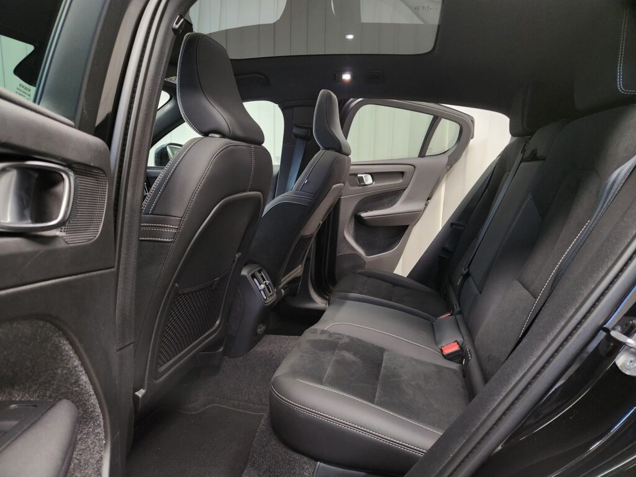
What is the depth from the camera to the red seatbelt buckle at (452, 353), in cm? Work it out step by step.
Edge pixels: (440, 351), (463, 351)
Real span parallel to the image plane: about 6.6 cm
Apparent span = 463 - 440 = 23 px
Focal length: about 420 px
Depth = focal length * real span / apparent span = 420 * 6.6 / 23 = 120.5 cm
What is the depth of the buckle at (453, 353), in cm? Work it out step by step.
Edge pixels: (440, 351), (463, 351)
Real span parallel to the image plane: about 6.6 cm
Apparent span = 463 - 440 = 23 px
Depth = focal length * real span / apparent span = 420 * 6.6 / 23 = 120.5 cm
